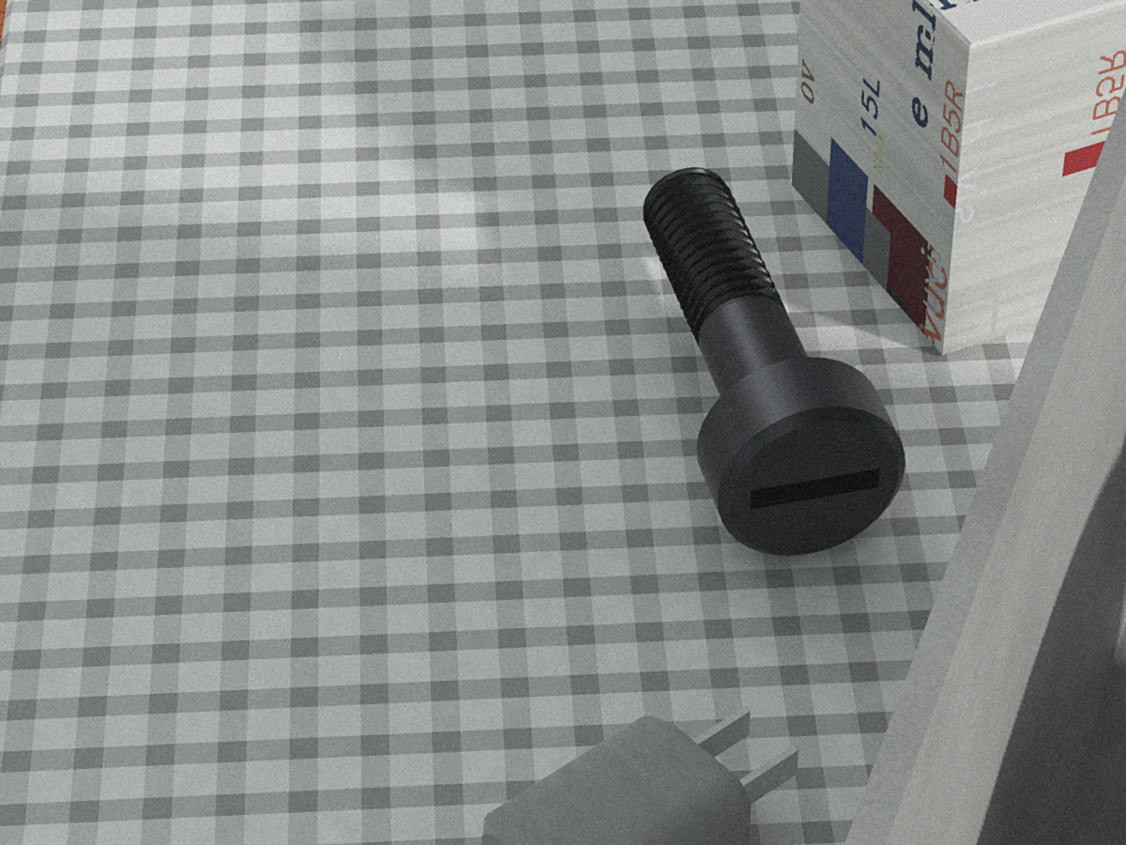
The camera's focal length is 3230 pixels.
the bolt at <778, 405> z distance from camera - 614 mm
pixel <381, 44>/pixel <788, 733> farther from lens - pixel <381, 44>
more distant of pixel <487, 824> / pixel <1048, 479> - pixel <487, 824>
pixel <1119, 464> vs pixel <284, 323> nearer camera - pixel <1119, 464>
